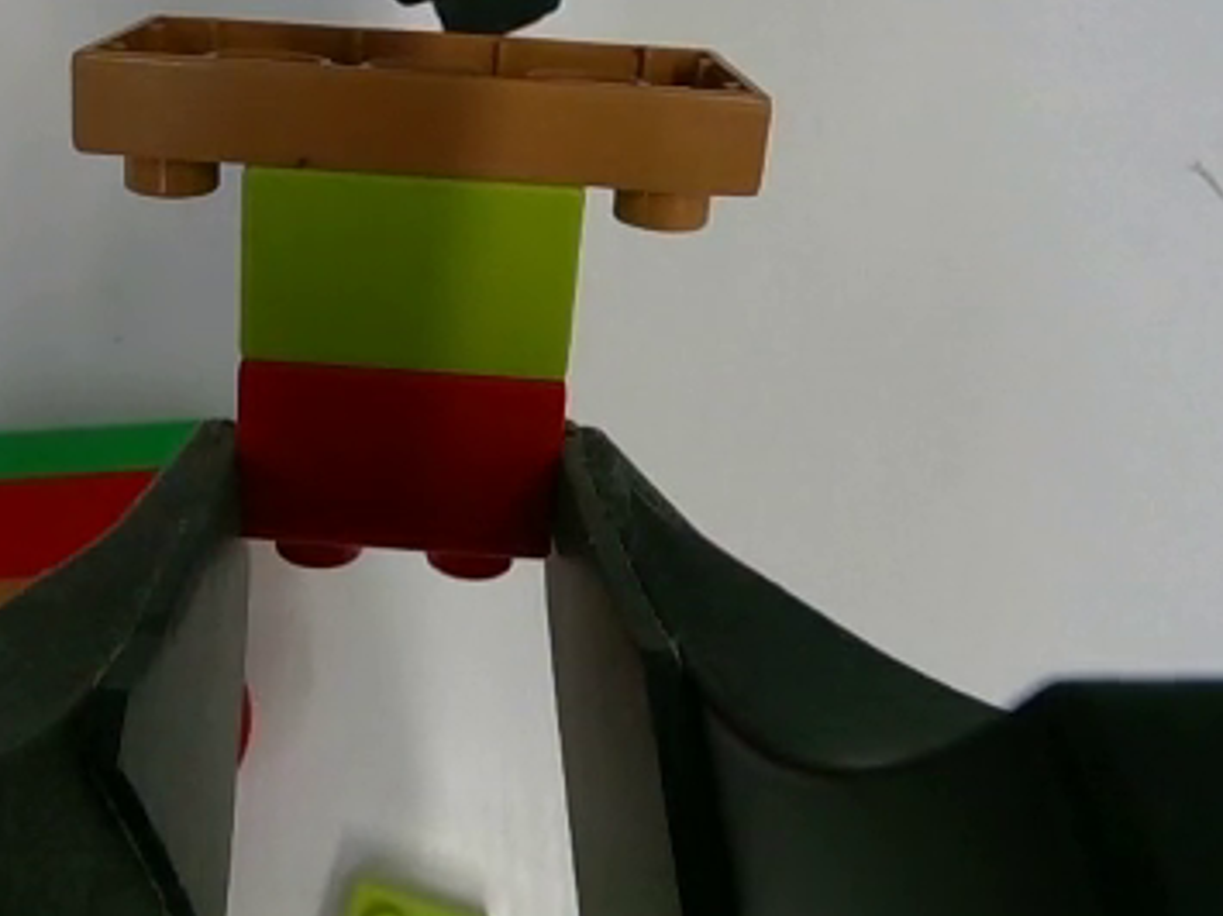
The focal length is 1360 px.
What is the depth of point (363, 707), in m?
0.292
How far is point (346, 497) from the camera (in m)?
0.138
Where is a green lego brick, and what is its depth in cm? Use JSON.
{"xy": [366, 270], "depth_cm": 13.0}
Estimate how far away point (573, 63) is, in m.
0.133
